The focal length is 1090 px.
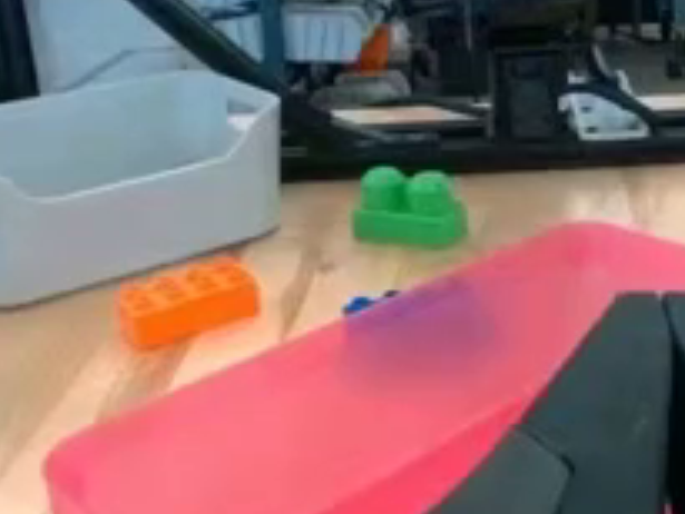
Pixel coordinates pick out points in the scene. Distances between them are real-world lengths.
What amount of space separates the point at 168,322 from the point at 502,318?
18.6cm

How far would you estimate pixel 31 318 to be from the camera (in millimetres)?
609

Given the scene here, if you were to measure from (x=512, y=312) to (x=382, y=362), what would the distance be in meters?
0.07

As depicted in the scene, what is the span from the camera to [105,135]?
73.6cm

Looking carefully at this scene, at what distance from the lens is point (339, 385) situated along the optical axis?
1.327 ft

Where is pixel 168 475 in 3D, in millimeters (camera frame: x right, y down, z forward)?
(-53, 69, 371)

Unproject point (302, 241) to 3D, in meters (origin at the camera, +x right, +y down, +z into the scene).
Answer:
(-0.021, -0.010, 0.667)

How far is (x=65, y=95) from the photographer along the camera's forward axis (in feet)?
2.37

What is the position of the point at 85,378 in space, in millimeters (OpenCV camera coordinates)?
(-114, 54, 537)

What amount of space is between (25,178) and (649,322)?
0.67 metres

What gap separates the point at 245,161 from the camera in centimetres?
65.2

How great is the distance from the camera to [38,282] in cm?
61.8

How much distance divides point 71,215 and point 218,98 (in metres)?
0.17

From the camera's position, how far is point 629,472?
0.07 m

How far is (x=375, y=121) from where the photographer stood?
2.844 feet

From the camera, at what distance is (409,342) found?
419 millimetres

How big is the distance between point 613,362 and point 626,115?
70.6 centimetres
